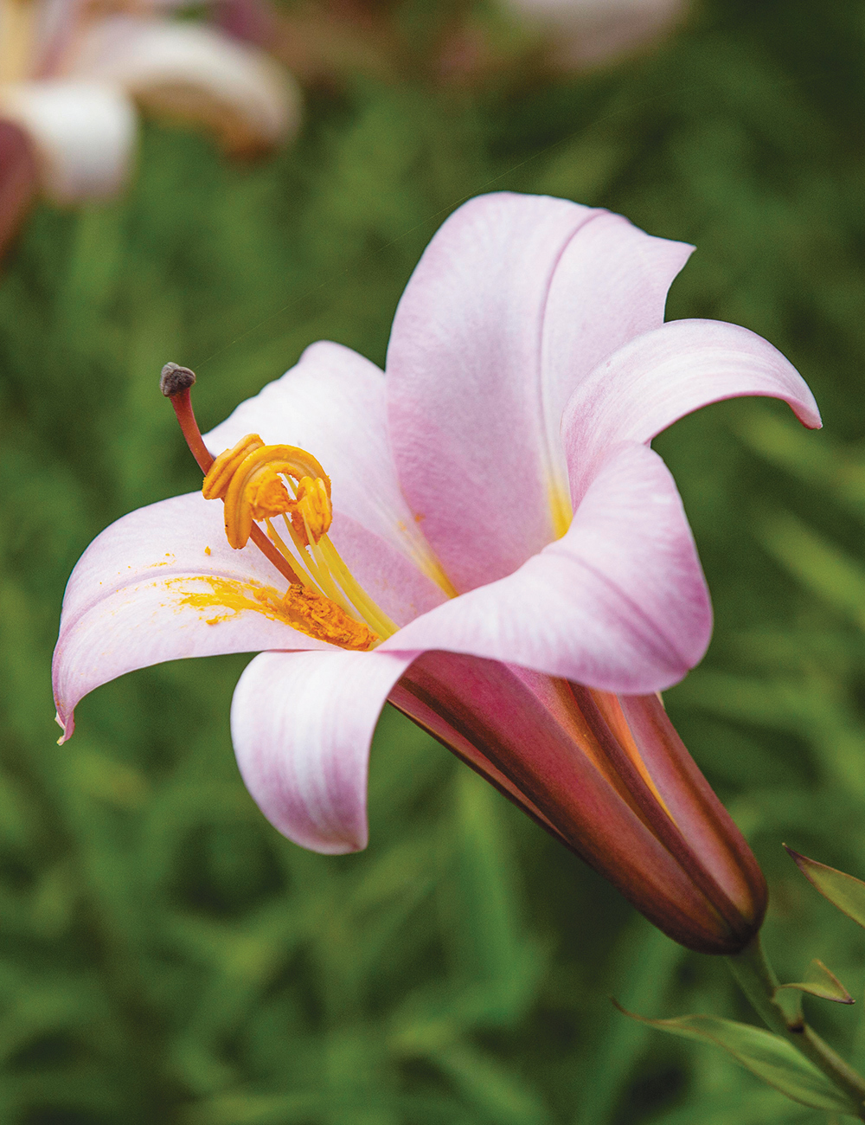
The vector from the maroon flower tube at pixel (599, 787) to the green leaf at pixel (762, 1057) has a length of 6.3 centimetres.
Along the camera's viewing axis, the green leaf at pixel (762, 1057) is 35.8 centimetres out.
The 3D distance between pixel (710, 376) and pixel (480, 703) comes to 7.9 centimetres.
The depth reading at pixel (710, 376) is 33.3 centimetres.
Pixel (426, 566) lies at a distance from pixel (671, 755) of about 7.8 centimetres.
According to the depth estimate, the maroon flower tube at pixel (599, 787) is 35.8 centimetres from the camera.
